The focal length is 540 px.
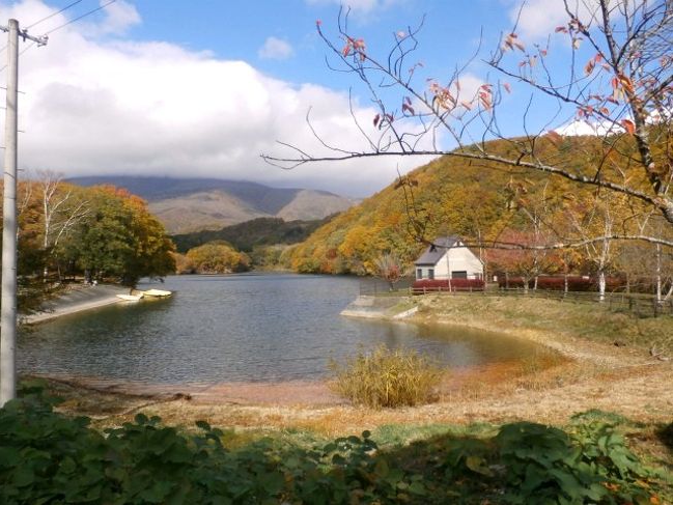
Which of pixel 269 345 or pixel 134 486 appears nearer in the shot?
pixel 134 486

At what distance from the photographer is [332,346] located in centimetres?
2750

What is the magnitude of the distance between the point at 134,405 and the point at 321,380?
24.9ft

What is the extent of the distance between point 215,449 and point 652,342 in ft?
78.9

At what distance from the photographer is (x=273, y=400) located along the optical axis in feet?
52.4

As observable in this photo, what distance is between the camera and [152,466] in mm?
3669

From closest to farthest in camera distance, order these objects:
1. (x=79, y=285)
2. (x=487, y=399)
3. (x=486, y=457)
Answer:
(x=486, y=457), (x=487, y=399), (x=79, y=285)

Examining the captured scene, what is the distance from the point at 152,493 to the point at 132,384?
17.2 meters

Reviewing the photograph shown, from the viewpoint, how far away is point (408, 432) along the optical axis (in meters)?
7.88

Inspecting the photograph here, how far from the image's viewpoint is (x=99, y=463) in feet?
12.2

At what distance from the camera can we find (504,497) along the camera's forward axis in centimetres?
400

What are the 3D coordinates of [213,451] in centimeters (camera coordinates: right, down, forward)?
(-99, 159, 432)

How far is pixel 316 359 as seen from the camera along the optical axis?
2422cm

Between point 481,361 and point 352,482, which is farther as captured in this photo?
point 481,361

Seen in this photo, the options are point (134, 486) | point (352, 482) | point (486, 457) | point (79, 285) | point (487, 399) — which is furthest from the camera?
point (79, 285)

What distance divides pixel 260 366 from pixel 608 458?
19.2 meters

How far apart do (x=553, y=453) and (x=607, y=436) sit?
877 mm

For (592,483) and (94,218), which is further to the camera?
(94,218)

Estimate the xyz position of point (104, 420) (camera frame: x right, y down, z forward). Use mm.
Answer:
(-4691, 3393, 10894)

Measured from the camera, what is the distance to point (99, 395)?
15.0m

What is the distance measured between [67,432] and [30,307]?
43.7ft

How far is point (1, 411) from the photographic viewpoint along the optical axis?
465 centimetres

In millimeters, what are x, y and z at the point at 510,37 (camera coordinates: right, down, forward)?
(1322, -1628, 4095)
